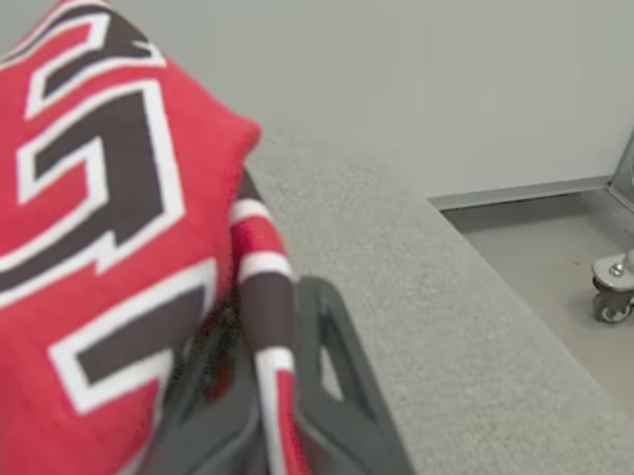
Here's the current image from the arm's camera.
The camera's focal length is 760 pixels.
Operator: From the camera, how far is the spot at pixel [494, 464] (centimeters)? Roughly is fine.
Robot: The depth is 23 cm.
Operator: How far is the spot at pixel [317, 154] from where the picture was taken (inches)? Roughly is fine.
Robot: 14 in.
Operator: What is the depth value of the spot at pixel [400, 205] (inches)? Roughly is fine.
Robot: Maybe 13 in.
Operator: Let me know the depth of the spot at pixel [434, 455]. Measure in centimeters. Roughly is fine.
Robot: That's 23 cm.
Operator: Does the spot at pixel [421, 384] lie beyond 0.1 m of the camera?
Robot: yes
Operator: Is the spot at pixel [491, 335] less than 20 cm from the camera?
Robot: no
